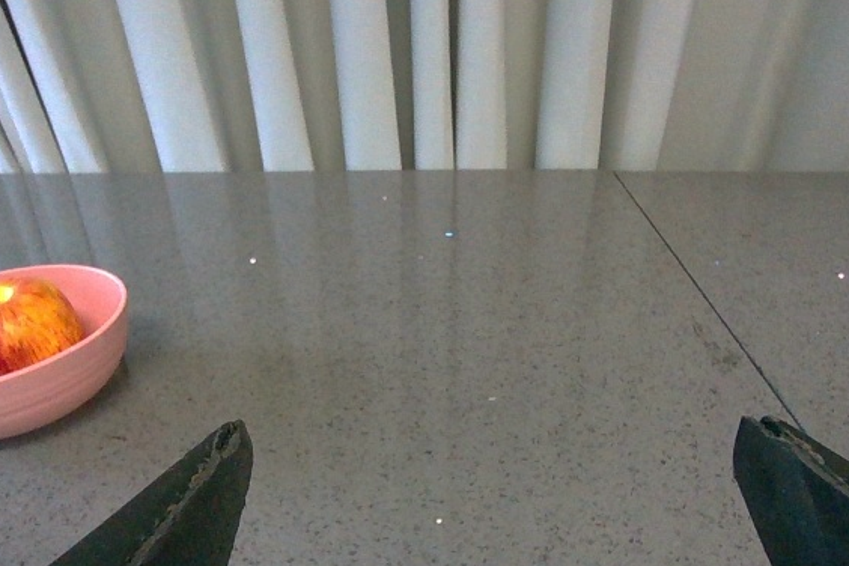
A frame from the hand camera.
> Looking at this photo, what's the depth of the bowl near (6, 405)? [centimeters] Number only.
29.3
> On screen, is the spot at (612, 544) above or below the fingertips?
below
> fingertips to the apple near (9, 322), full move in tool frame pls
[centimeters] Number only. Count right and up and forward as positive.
-23.5, -10.3, 19.6
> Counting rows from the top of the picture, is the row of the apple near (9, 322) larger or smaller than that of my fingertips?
smaller
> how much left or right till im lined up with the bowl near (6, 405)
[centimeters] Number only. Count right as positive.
-21.6
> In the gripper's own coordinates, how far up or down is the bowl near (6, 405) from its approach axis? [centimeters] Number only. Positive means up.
-12.3
